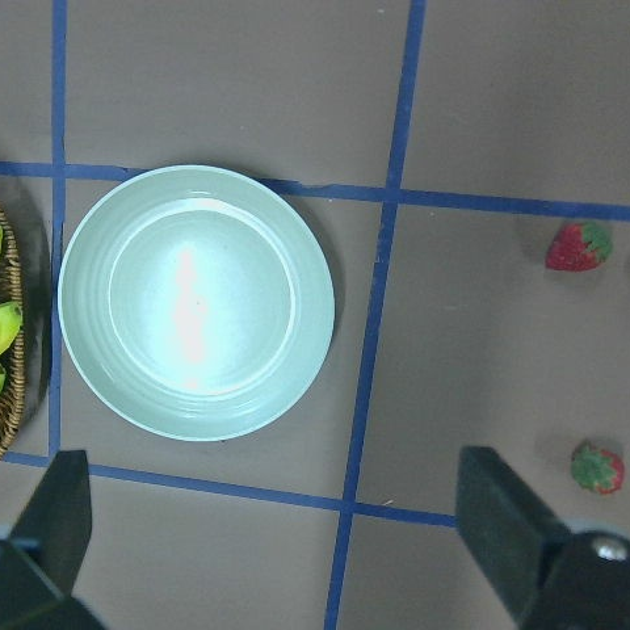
If a robot planned a grasp for the strawberry seen at (580, 246) assuming it was the size of the plate seen at (196, 295), would it overestimate or underestimate the object's width?
a) underestimate
b) overestimate
Answer: b)
Turn this picture through a full turn: is the plate seen at (196, 295) then on the left or right of it?
a) right
b) left
Answer: b)
